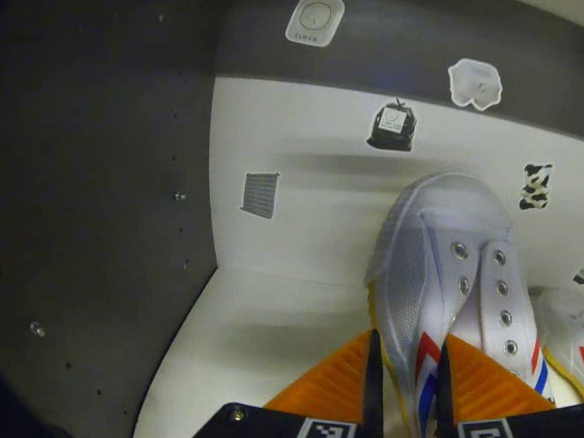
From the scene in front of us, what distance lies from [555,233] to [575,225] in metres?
0.03

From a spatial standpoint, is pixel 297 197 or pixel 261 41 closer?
pixel 261 41

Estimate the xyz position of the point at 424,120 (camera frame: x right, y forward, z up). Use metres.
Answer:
(0.093, 0.209, 0.083)

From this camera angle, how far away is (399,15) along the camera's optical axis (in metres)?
0.17

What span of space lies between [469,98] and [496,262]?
0.14 m

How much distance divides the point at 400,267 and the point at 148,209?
15.4cm

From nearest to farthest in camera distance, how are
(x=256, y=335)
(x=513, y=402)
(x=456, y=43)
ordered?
1. (x=513, y=402)
2. (x=456, y=43)
3. (x=256, y=335)

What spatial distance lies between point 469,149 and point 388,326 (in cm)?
17.4

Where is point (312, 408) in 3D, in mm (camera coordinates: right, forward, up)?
(0, 83, -65)

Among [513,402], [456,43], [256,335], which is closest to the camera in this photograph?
[513,402]

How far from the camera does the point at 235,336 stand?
0.23 meters

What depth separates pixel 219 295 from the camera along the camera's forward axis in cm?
27.6

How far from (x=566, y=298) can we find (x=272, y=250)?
282 mm

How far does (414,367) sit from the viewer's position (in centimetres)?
10.9

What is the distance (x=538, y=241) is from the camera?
9.41 inches

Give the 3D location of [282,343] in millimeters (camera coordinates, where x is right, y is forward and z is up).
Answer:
(-14, 231, -106)

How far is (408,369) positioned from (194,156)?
0.692ft

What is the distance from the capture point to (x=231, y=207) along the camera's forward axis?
10.88 inches

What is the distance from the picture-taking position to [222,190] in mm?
270

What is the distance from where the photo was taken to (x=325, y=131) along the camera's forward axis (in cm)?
22.8

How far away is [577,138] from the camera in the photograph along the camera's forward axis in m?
0.18

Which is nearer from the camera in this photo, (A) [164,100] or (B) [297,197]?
(A) [164,100]
